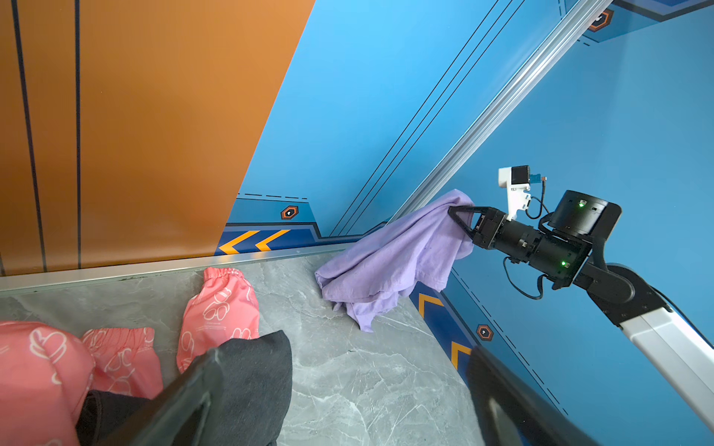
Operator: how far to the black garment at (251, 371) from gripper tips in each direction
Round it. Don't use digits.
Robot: left by four inches, down by seven inches and forward by four inches
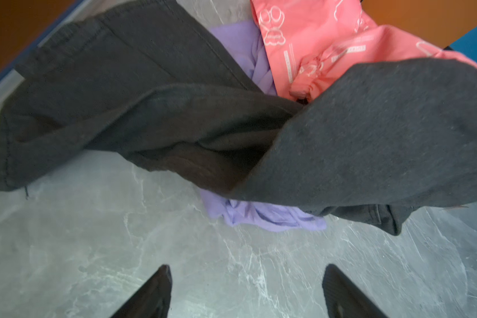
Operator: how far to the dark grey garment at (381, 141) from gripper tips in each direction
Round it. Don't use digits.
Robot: right by three inches, up by two inches and forward by two inches
